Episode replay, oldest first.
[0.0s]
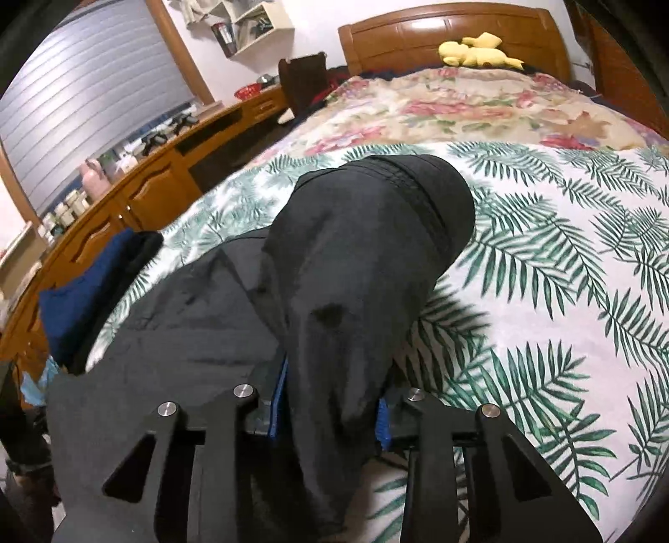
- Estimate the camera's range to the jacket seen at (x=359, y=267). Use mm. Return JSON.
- {"result_mm": 91}
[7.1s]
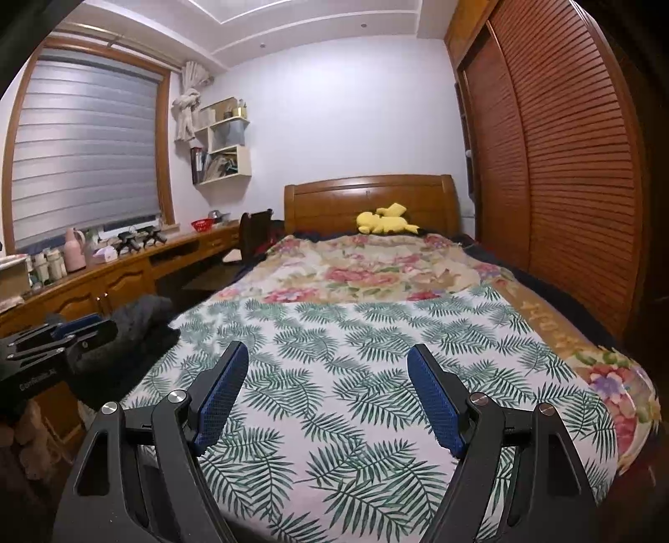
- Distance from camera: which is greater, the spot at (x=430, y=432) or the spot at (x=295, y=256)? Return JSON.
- {"result": "spot at (x=295, y=256)"}
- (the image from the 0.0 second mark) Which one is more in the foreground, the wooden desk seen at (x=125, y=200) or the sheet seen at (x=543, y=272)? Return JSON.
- {"result": "sheet"}
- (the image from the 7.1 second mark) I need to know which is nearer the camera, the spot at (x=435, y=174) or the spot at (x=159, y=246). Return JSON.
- {"result": "spot at (x=159, y=246)"}
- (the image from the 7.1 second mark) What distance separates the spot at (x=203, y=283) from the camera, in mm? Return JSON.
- {"result_mm": 1634}
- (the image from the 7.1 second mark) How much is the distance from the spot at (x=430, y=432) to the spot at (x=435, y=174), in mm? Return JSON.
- {"result_mm": 2159}
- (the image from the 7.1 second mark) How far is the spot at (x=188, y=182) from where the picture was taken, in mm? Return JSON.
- {"result_mm": 2116}
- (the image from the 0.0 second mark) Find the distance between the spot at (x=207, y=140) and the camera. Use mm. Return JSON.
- {"result_mm": 1154}
